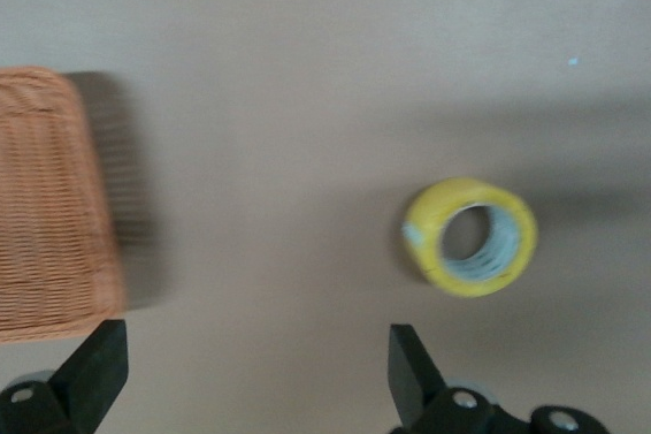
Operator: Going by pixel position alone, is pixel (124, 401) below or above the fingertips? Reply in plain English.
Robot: In the photo, pixel (124, 401) is below the fingertips.
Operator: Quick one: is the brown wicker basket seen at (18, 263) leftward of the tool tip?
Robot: yep
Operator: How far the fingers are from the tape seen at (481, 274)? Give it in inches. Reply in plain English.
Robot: Straight-line range from the fingertips to the tape seen at (481, 274): 13 inches.
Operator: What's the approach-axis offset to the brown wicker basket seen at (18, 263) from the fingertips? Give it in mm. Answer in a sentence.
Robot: The gripper's remaining advance to be level with the brown wicker basket seen at (18, 263) is 291 millimetres.
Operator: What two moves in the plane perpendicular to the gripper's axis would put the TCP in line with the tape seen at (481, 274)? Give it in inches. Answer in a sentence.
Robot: The in-plane displacement from the gripper axis to the tape seen at (481, 274) amounts to 8 inches right and 2 inches down.
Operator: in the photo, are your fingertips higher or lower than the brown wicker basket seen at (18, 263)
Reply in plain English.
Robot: In the photo, the fingertips appear lower than the brown wicker basket seen at (18, 263).
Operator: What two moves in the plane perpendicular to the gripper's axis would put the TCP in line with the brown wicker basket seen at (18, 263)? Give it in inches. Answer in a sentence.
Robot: To line the gripper up with the brown wicker basket seen at (18, 263) in its own frame, it should move 11 inches left and 2 inches down.
